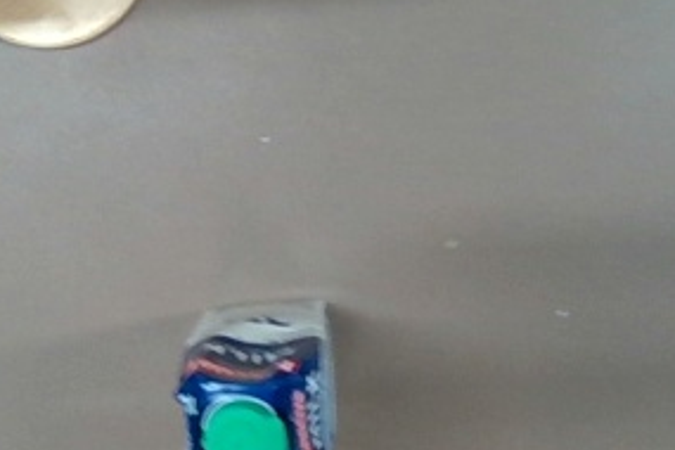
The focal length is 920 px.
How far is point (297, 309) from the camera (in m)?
0.553
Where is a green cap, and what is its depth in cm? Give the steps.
Location: (242, 429)
Endpoints: (202, 438), (287, 438)
Apparent span = 287 − 202 = 85 px
Actual span ≈ 3.7 cm
Depth = focal length × actual span / apparent span = 920 × 3.7 / 85 = 40.0 cm
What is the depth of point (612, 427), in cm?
59.1
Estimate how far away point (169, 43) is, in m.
0.548
